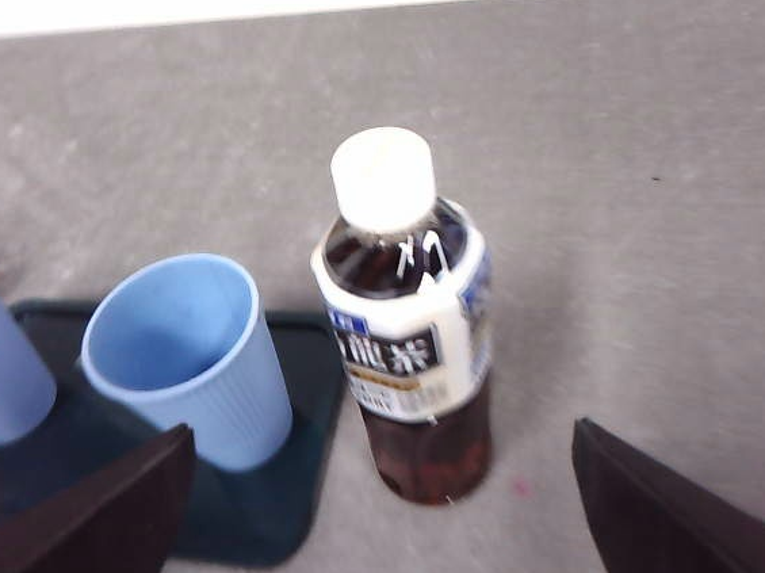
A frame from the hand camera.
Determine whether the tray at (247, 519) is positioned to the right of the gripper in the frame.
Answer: No.
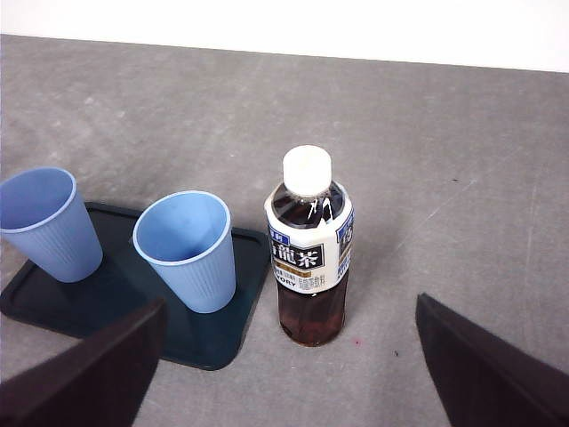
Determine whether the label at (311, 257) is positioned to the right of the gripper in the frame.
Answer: Yes.
